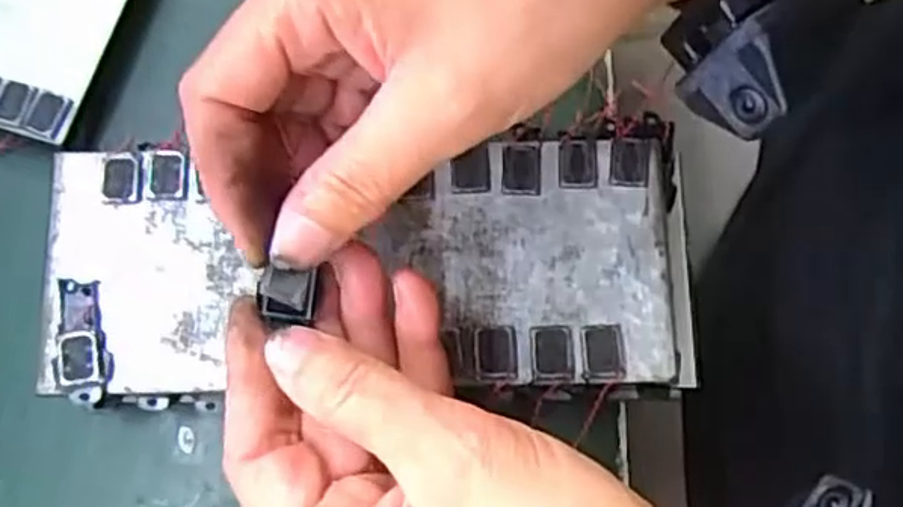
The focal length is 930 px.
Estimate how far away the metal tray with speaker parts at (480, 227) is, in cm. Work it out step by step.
Edges: (45, 293), (684, 251)
Real span ≈ 21.1 cm
Span in the image = √((684 − 45)² + (293 − 251)²) = 640 px
Distance = focal length × real span ÷ span in the image = 930 × 21.1 ÷ 640 = 30.7 cm
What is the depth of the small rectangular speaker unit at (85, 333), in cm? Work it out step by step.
Edges: (73, 280), (82, 385)
Real span ≈ 3.4 cm
Span in the image = √((82 − 73)² + (385 − 280)²) = 105 px
Distance = focal length × real span ÷ span in the image = 930 × 3.4 ÷ 105 = 30.1 cm
